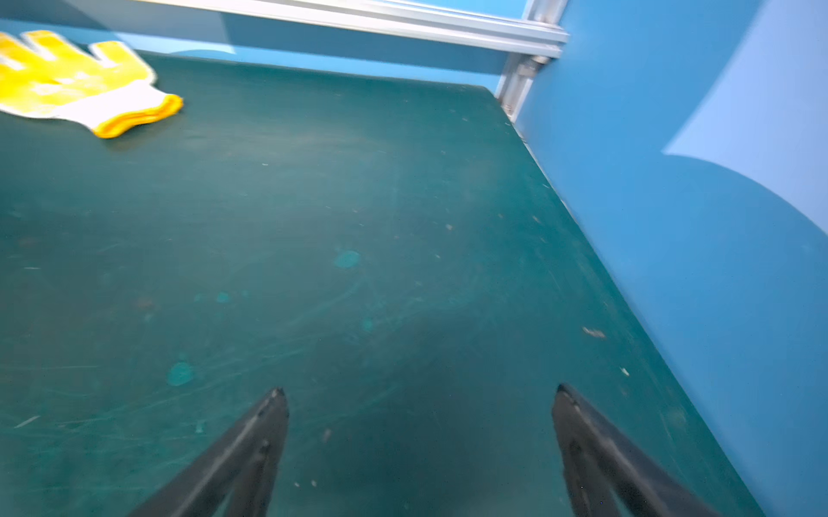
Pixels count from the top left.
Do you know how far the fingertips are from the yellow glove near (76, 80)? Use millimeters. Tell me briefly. 449 millimetres.
